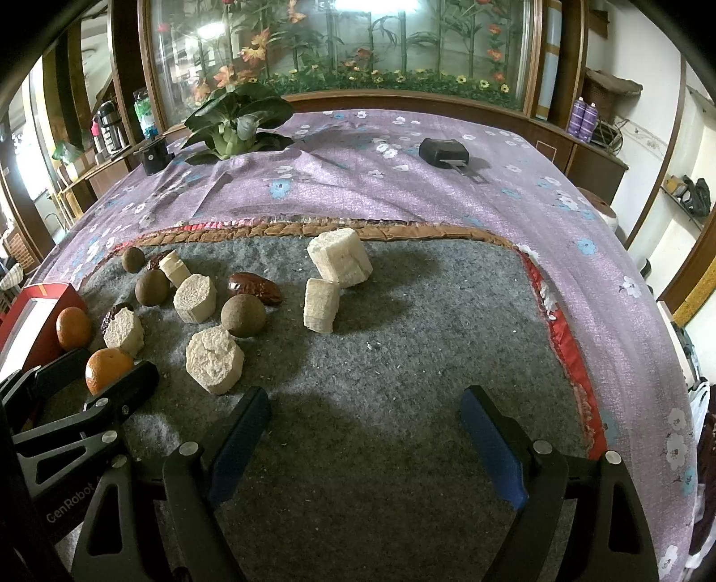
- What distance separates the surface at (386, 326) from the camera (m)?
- 0.14 m.
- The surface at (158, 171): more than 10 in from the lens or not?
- Yes.
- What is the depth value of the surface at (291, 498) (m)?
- 0.09 m.
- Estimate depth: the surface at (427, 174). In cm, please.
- 25 cm.
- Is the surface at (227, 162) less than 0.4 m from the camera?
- Yes.
